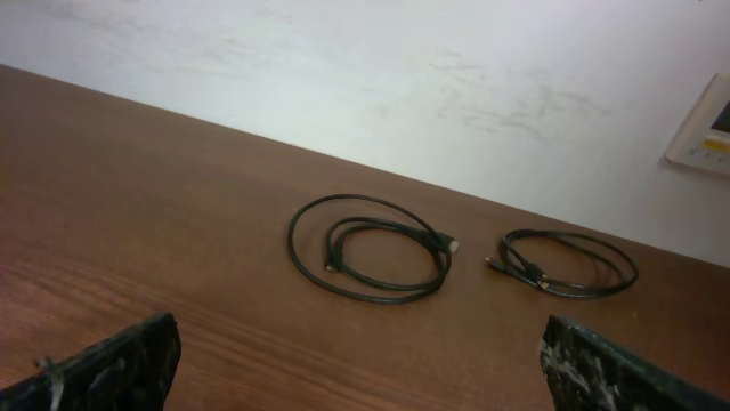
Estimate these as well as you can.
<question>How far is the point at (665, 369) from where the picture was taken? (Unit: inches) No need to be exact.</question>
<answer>14 in</answer>
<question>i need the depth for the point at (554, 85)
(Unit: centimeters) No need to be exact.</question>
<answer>52 cm</answer>
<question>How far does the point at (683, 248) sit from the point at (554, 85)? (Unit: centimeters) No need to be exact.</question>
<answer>35 cm</answer>
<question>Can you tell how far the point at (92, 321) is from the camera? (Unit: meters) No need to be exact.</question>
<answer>0.28 m</answer>
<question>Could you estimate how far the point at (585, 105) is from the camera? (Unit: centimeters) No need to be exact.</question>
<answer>53 cm</answer>
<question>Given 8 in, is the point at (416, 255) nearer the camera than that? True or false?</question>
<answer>False</answer>
